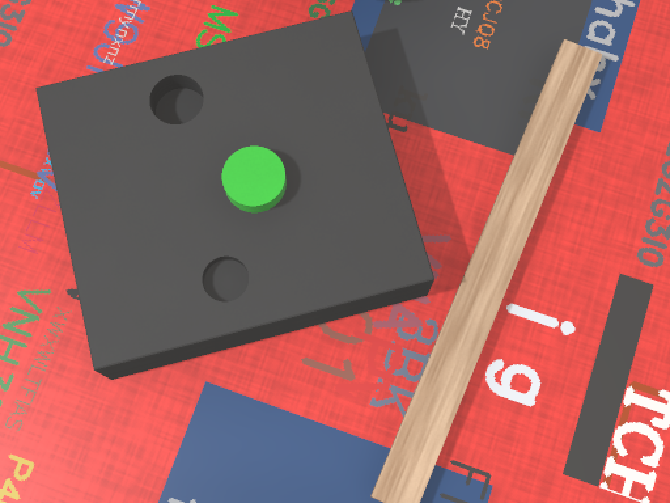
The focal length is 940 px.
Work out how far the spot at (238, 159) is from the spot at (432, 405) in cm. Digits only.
10.8
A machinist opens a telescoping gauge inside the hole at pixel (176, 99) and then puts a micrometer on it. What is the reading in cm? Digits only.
1.9
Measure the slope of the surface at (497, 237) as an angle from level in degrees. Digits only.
0
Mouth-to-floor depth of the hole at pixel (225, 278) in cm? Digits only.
0.5
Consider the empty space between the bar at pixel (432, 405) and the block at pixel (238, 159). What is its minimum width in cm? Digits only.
0.9
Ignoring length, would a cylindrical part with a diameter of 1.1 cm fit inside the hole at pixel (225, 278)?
yes
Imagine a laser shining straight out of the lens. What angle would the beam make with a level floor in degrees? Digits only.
75
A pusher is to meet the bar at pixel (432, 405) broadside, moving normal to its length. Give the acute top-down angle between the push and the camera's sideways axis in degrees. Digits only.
23
